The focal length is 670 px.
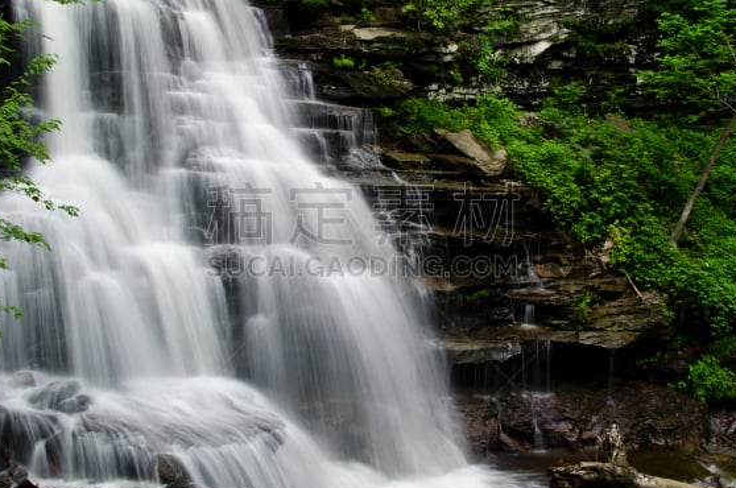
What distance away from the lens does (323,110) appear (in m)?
10.9

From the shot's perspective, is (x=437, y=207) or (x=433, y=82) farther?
(x=433, y=82)

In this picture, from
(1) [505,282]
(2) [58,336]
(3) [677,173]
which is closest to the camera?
(2) [58,336]

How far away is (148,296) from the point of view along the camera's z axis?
7.49 m

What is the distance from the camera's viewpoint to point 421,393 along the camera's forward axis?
326 inches

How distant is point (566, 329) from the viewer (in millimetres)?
8819

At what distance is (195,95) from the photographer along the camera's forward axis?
408 inches

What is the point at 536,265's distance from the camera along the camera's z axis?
947 centimetres

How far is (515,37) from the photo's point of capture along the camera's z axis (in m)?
12.5

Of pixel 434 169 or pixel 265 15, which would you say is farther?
pixel 265 15

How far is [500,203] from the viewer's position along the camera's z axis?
31.3 feet

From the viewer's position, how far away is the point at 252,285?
7.95 metres

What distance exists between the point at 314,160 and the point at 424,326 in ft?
10.7

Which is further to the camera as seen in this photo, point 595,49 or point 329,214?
point 595,49

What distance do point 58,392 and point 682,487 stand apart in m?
6.07

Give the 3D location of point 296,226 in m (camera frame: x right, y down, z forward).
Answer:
(-0.96, -0.24, 8.93)

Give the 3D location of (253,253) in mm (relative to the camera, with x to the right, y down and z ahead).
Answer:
(-1416, 120, 8263)

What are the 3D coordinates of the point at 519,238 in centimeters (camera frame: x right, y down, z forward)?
(213, -9, 944)

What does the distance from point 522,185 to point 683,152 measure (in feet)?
13.0

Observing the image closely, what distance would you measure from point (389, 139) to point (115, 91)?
14.1 ft

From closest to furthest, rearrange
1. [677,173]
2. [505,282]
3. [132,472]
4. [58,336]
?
[132,472] → [58,336] → [505,282] → [677,173]

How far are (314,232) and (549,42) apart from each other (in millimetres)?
6674

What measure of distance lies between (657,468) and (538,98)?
735 cm
